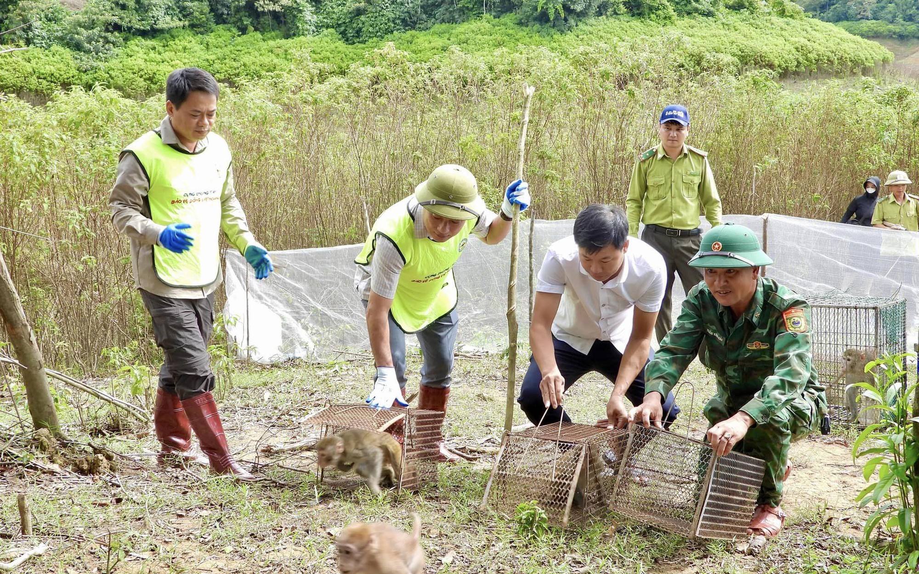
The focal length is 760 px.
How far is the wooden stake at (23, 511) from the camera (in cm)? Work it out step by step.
Edge pixels: (22, 493), (27, 535)
Physical size ≈ 16.7 cm
Apparent size = sqrt((27 - 22)^2 + (535 - 493)^2) = 42 px
Distance from the camera = focal length * physical size / apparent size = 760 * 16.7 / 42 = 302.2 cm
